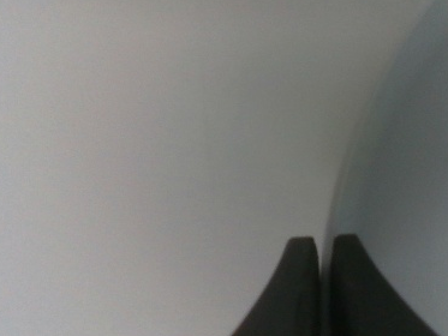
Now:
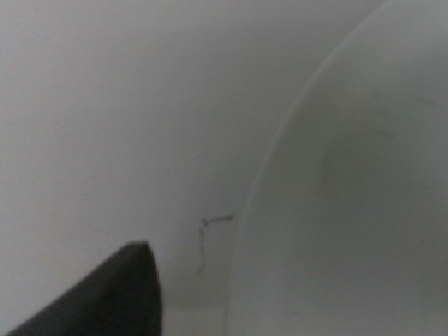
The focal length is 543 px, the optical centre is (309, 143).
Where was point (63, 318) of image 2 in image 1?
on the gripper
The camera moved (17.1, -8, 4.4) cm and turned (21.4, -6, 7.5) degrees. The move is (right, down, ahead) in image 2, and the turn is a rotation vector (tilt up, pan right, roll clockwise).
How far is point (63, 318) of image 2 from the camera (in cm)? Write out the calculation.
In image 1: it moves with the camera, so can't triangulate
Estimated depth ≈ 8.7 cm
